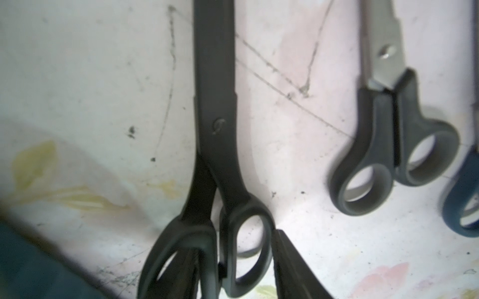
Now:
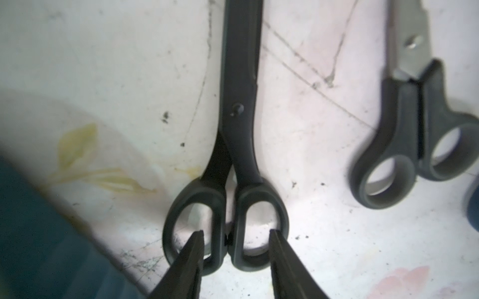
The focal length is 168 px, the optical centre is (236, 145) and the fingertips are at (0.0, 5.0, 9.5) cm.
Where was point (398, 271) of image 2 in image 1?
[380, 269]
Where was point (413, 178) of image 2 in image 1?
[390, 185]
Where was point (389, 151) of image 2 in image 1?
[366, 161]
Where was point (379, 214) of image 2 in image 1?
[358, 218]
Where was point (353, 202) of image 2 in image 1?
[334, 208]
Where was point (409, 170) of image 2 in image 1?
[386, 177]
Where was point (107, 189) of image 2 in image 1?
[75, 208]
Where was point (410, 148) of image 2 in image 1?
[386, 157]
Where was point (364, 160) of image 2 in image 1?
[342, 169]
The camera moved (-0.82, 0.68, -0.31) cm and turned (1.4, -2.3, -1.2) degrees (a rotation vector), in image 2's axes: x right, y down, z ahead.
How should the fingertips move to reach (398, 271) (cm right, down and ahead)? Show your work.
Match in image 1: (380, 269)
Lens distortion: small
Without the rotation = (380, 269) rotated by (-1.4, 2.3, 1.2) degrees = (392, 283)
Parallax in y = 283 - 271 = 12 px
Pixels from centre = 283 - 145 = 138 px
Depth = (focal length * move down - pixels from centre * move ahead) / parallax = (168 * 0.68 - 138 * (-0.31)) / 12 = (114.24 - (-42.78)) / 12 = 157.02 / 12 = 13.1 cm
Right of the camera ~ 12.7 cm
Down from the camera ~ 9.3 cm
From the fingertips = (right, down, depth) - fingertips = (12.7, 9.3, 13.1) - (0.0, 5.0, 9.5) = (12.7, 4.3, 3.6) cm
Would the fingertips close on that exact spot? no
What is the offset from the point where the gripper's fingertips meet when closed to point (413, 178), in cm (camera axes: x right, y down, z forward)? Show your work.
Match in image 1: (390, 185)
Lens distortion: small
Without the rotation = (390, 185) rotated by (-1.4, 2.3, 1.2) degrees = (403, 194)
Parallax in y = 194 - 178 = 16 px
Pixels from centre = 194 - 145 = 49 px
Depth = (focal length * move down - pixels from centre * move ahead) / parallax = (168 * 0.68 - 49 * (-0.31)) / 16 = (114.24 - (-15.19)) / 16 = 129.43 / 16 = 8.1 cm
Right of the camera = (x - centre x) * depth / focal length = (413 - 236) * 8.1 / 168 = 8.5 cm
Down from the camera = (y - centre y) * depth / focal length = (178 - 145) * 8.1 / 168 = 1.6 cm
From the fingertips = (right, down, depth) - fingertips = (8.5, 1.6, 8.1) - (0.0, 5.0, 9.5) = (8.5, -3.4, -1.4) cm
Would the fingertips close on that exact spot? no
